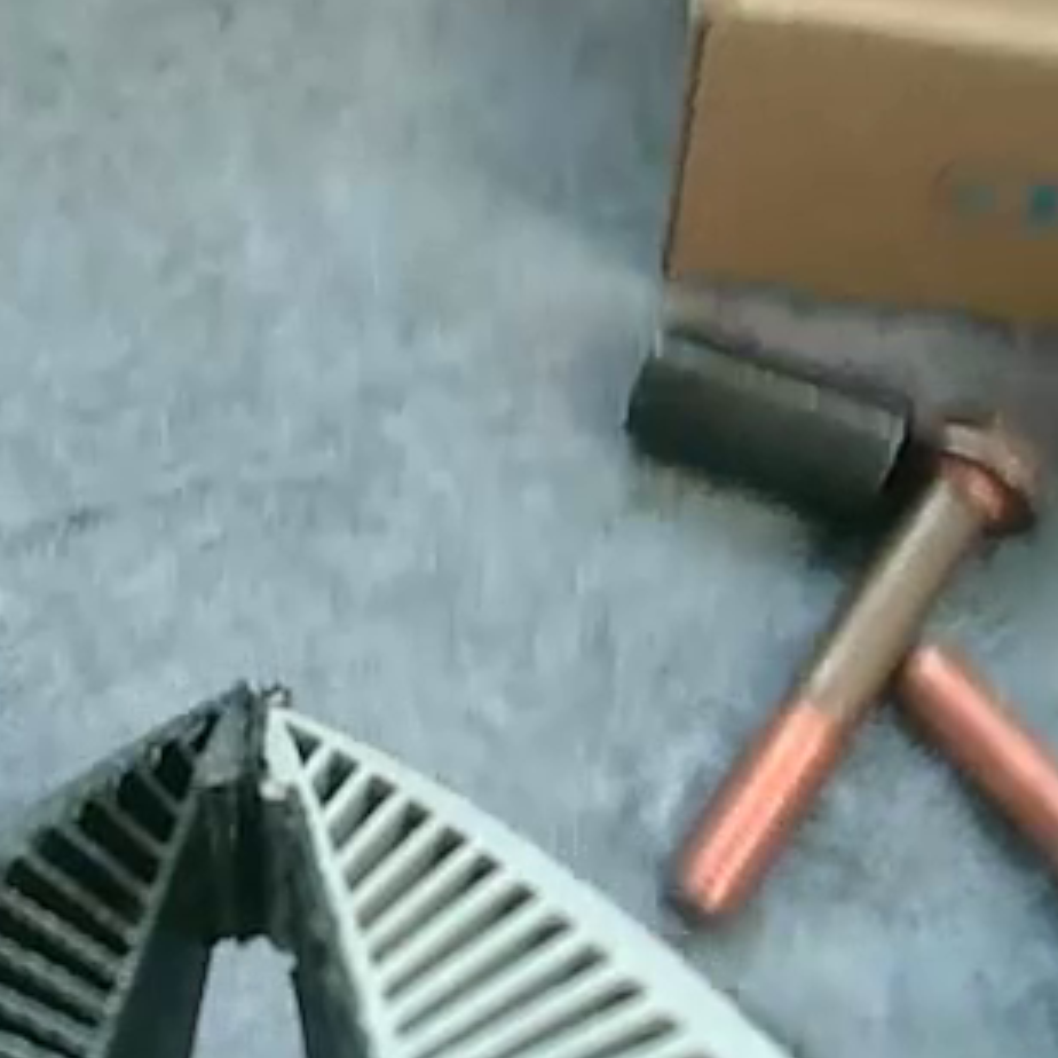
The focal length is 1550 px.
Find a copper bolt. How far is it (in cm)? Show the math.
Position in the image: (977, 496)
Endpoints: (702, 920), (1009, 439)
Apparent size = sqrt((1009 - 702)^2 + (920 - 439)^2) = 571 px
True size: about 7.1 cm
Distance = focal length * true size / apparent size = 1550 * 7.1 / 571 = 19.3 cm
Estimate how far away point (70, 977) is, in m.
0.097
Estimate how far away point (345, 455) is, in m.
0.216
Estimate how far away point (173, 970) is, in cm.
10.8
